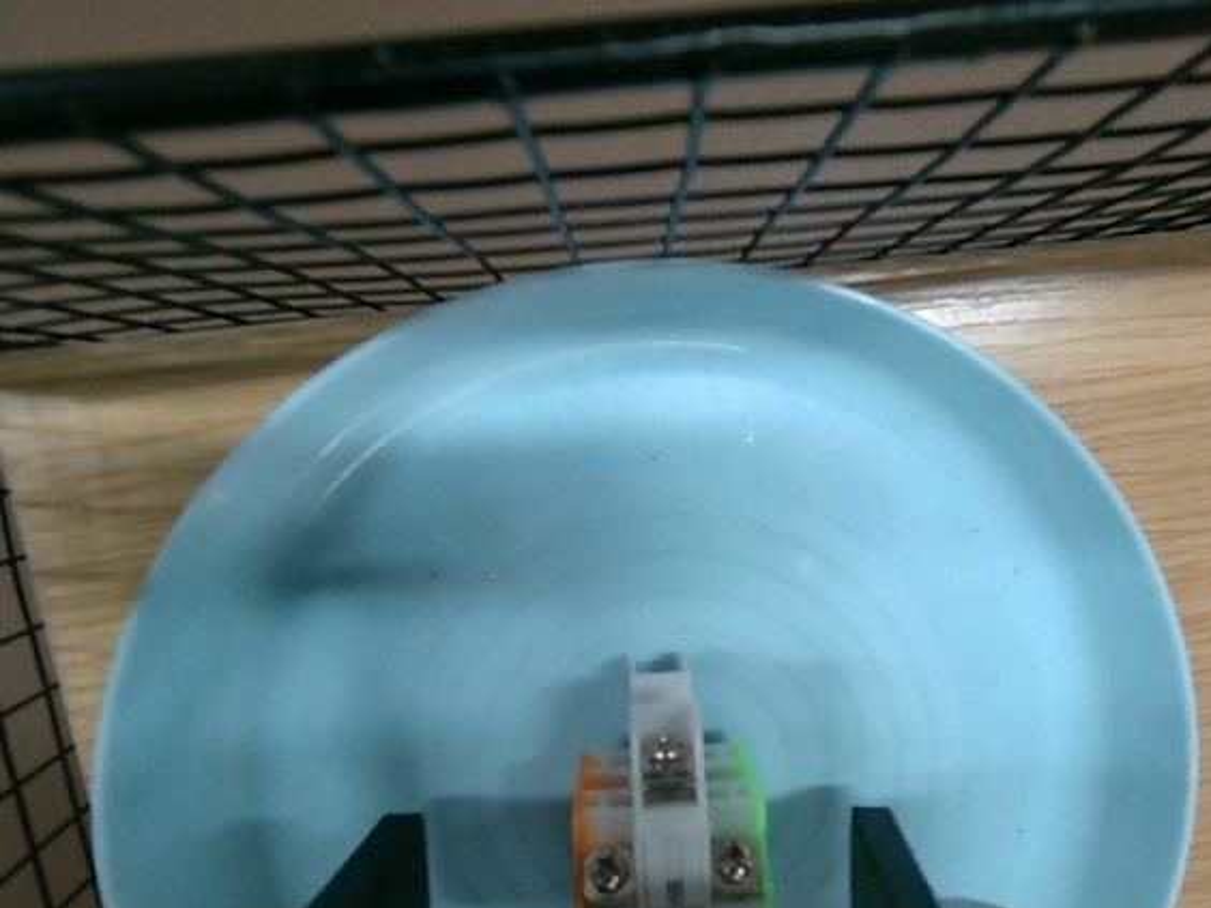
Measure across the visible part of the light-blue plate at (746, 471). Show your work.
Actual size ~ 17.5 cm
Edge pixels: (122, 650), (1182, 641)
Apparent size = sqrt((1182 - 122)**2 + (650 - 641)**2) = 1060 px
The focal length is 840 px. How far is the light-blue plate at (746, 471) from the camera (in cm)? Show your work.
Depth = focal length * actual size / apparent size = 840 * 17.5 / 1060 = 13.9 cm
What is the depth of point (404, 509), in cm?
14.3
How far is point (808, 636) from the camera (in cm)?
15.7
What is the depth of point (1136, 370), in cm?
15.9
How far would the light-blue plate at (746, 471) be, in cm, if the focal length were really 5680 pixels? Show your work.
Depth = focal length * actual size / apparent size = 5680 * 17.5 / 1060 = 93.8 cm
